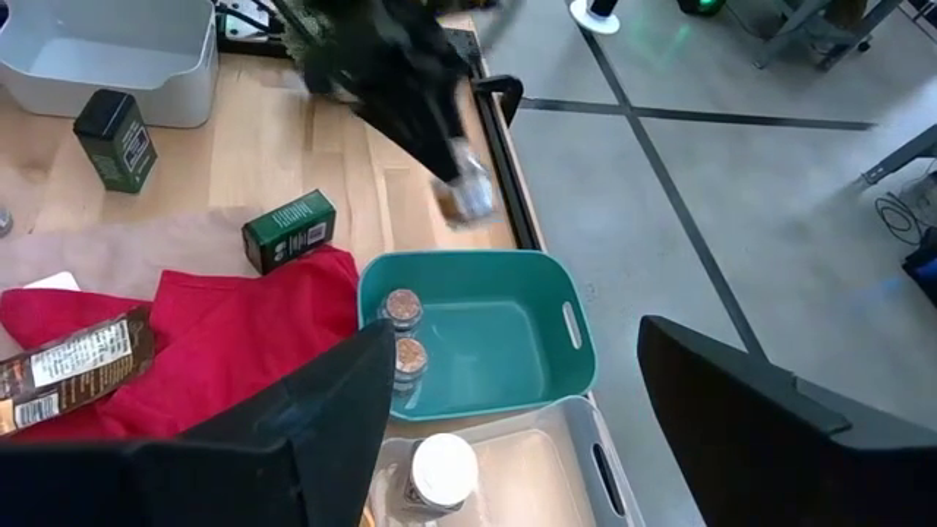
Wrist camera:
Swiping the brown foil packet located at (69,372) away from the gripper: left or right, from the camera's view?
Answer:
left
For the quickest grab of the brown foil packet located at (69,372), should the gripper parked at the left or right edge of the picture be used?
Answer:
left
